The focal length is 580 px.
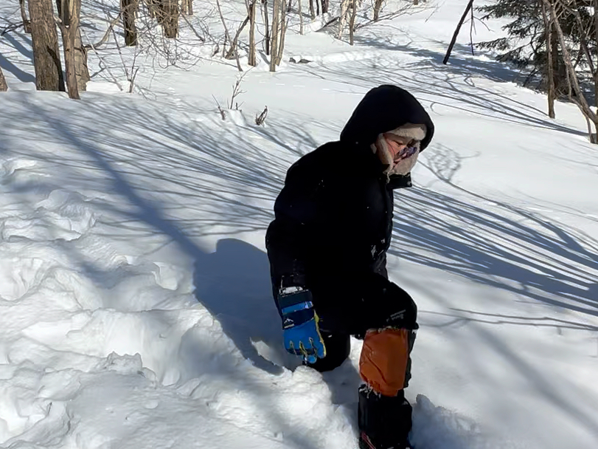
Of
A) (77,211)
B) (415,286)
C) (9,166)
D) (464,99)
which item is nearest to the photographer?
(415,286)

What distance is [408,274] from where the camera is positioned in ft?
10.4

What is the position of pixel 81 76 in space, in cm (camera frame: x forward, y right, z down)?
(1026, -377, -257)

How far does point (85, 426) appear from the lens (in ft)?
5.73

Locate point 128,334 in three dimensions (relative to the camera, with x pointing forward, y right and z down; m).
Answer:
(2.33, -0.67, 0.44)

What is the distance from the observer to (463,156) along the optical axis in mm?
9208

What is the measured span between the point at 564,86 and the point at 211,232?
56.6 feet

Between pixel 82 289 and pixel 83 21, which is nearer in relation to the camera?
pixel 82 289

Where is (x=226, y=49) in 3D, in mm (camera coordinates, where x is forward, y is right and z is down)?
(19177, -2384, -5732)

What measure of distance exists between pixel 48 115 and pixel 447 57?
18611 mm

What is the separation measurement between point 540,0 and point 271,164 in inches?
279

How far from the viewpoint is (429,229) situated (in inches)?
182

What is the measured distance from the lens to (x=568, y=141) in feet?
36.9

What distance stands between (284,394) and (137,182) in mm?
3091

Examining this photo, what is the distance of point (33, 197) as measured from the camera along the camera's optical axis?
12.8 ft

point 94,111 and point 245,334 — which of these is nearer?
point 245,334

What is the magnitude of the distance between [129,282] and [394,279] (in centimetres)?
135

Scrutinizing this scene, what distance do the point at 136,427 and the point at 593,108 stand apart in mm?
19868

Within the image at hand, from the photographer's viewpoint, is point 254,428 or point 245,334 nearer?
point 254,428

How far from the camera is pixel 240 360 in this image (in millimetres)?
2168

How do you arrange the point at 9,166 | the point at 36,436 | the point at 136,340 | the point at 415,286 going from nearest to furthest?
the point at 36,436 → the point at 136,340 → the point at 415,286 → the point at 9,166

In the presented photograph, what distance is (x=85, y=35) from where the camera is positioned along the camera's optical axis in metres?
15.5

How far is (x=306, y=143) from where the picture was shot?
28.6 feet
